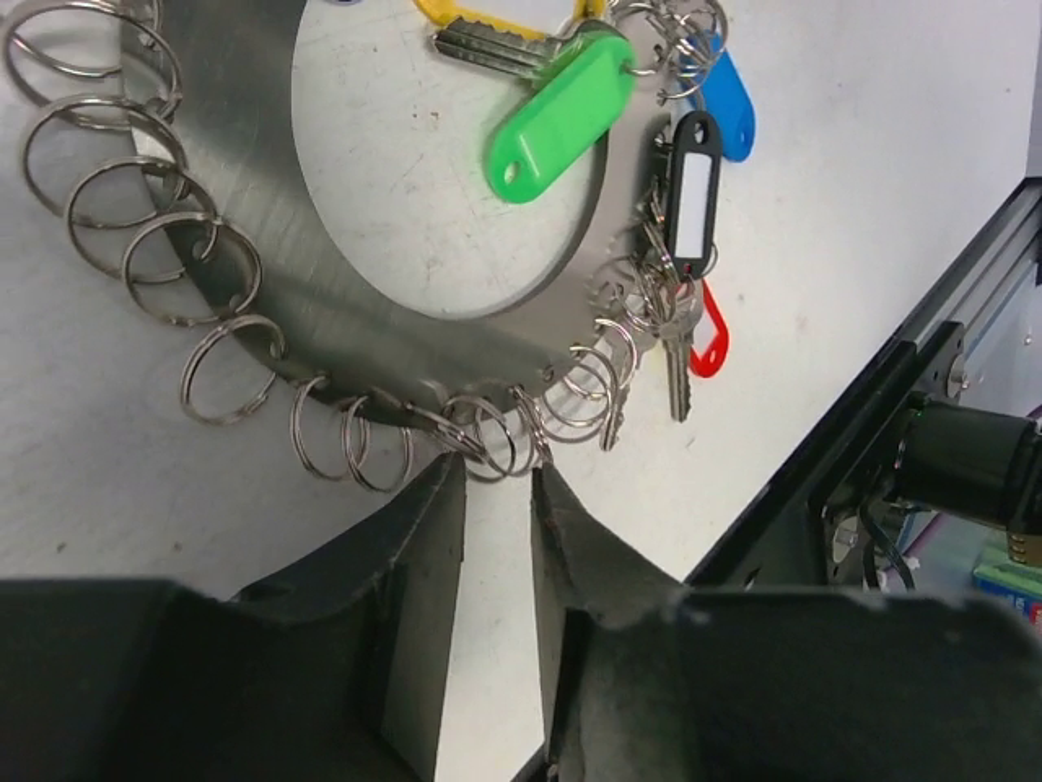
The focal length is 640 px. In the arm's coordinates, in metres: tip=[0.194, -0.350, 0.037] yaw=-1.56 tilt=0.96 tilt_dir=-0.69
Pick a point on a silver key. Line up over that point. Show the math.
Silver key: pixel (678, 333)
Where the gripper would land: (454, 456)
Gap right in the image ≈ 0.091 m
Gap up in the image ≈ 0.025 m
Image right, in the arm's axes = (cos(yaw), sin(yaw)) = (cos(-1.56), sin(-1.56)) = (0.011, -1.000)
Image up, in the arm's axes = (-sin(yaw), cos(yaw)) = (1.000, 0.011)
Move = gap right × image right + gap up × image up = 0.091 × (0.011, -1.000) + 0.025 × (1.000, 0.011) = (0.026, -0.091) m
Target = tip + move = (0.194, -0.350) + (0.026, -0.091) = (0.220, -0.441) m
Length of the move = √(0.026² + (-0.091)²) = 0.095 m
Already lined up (within 0.02 m)? 0.095 ≥ 0.02, so no
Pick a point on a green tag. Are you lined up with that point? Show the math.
Green tag: pixel (583, 98)
Where the gripper would land: (454, 456)
Gap right in the image ≈ 0.033 m
Gap up in the image ≈ 0.088 m
Image right, in the arm's axes = (cos(yaw), sin(yaw)) = (cos(-1.56), sin(-1.56)) = (0.011, -1.000)
Image up, in the arm's axes = (-sin(yaw), cos(yaw)) = (1.000, 0.011)
Move = gap right × image right + gap up × image up = 0.033 × (0.011, -1.000) + 0.088 × (1.000, 0.011) = (0.088, -0.032) m
Target = tip + move = (0.194, -0.350) + (0.088, -0.032) = (0.282, -0.382) m
Length of the move = √(0.088² + (-0.032)²) = 0.094 m
Lined up (within 0.02 m)? 0.094 ≥ 0.02, so no
